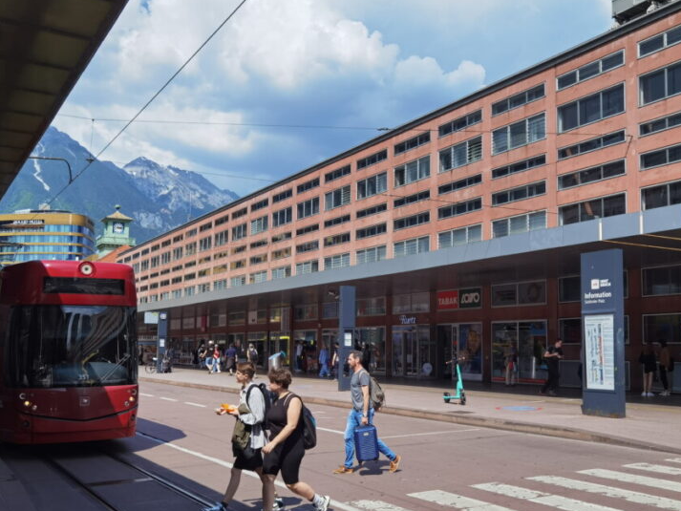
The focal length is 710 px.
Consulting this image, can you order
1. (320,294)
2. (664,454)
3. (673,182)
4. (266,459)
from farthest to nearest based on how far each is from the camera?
(320,294), (673,182), (664,454), (266,459)

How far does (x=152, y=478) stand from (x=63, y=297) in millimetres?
3669

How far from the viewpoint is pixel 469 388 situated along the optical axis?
2861 cm

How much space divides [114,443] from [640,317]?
1990cm

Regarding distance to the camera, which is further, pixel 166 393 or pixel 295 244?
pixel 295 244

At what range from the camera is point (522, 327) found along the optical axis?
1223 inches

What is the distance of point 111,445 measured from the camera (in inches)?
538

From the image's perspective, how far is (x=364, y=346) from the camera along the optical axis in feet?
114

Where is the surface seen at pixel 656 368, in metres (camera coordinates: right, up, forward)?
(11.20, -3.99, 24.42)

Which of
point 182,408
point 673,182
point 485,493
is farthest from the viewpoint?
point 673,182

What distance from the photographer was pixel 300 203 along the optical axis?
63.3 m

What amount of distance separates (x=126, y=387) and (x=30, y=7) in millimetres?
6114

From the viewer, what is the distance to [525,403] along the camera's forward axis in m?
20.8

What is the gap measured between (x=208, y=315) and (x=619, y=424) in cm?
5370

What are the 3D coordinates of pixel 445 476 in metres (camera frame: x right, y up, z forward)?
(1.47, -3.09, 9.81)

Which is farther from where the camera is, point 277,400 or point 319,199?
point 319,199

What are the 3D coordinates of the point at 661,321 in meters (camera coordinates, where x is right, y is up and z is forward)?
(11.80, -2.41, 25.40)

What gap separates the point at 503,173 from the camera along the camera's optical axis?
37187 millimetres

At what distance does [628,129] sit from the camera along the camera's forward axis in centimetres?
3000

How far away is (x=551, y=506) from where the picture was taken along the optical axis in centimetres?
779

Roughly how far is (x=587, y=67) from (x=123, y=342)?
2696 centimetres

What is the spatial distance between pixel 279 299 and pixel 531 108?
18426 mm

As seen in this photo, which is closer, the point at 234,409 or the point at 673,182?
the point at 234,409
